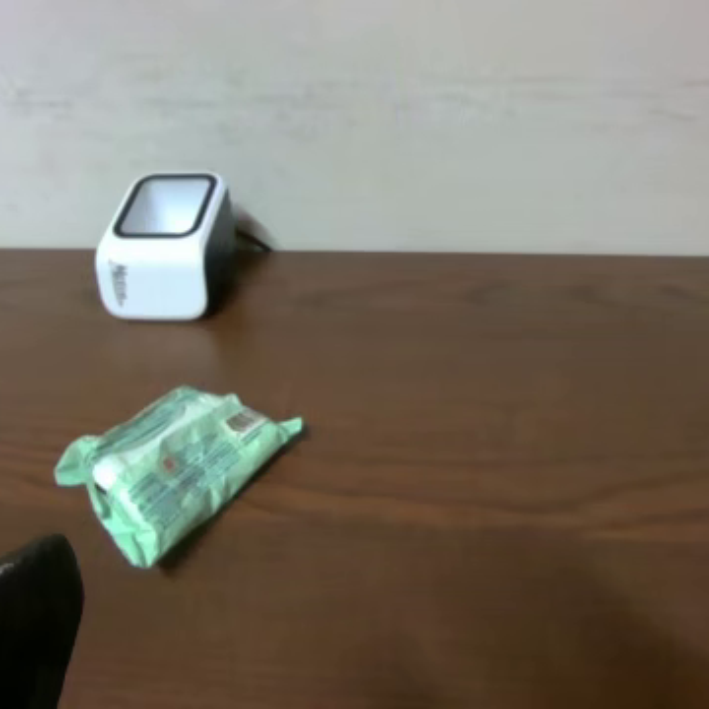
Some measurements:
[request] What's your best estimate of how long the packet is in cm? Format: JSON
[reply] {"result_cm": 9.6}
